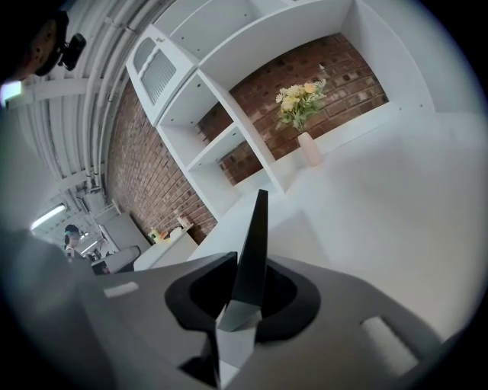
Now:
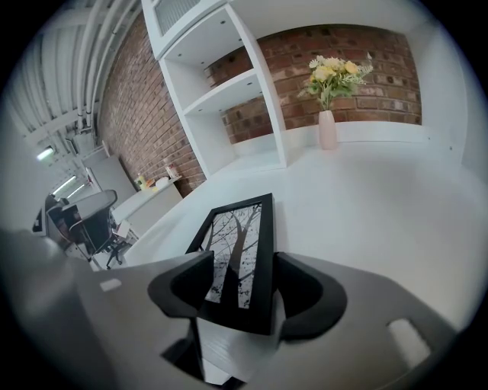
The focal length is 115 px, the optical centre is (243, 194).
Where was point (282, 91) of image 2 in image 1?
[262, 128]
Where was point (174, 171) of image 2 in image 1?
[185, 220]
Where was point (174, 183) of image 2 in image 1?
[188, 231]
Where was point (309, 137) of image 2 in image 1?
[297, 160]
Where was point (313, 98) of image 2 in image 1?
[290, 125]
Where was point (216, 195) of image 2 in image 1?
[230, 233]
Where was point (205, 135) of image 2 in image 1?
[208, 184]
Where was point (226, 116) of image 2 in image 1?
[222, 163]
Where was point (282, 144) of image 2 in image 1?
[274, 175]
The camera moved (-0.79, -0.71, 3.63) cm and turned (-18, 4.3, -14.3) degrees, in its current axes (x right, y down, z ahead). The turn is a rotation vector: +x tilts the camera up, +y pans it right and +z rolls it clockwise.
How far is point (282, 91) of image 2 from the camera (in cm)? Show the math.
In image 1: (262, 128)
Lens distortion: too large to triangulate
Depth by eye ≈ 38.4 cm
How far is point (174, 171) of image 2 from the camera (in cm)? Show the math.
In image 1: (185, 220)
Lens distortion: too large to triangulate
Depth by eye ≈ 84.2 cm
